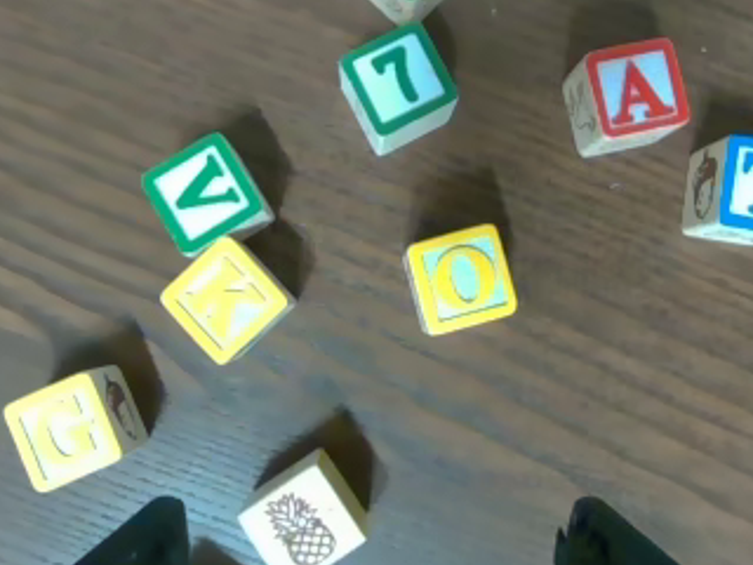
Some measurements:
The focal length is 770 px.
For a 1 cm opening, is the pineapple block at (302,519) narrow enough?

no

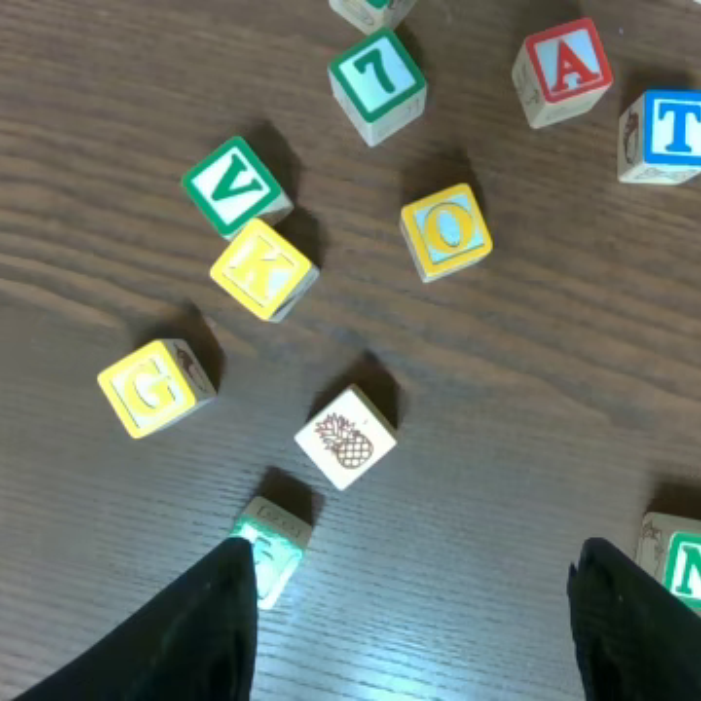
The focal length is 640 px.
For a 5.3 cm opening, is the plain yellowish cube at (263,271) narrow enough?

yes

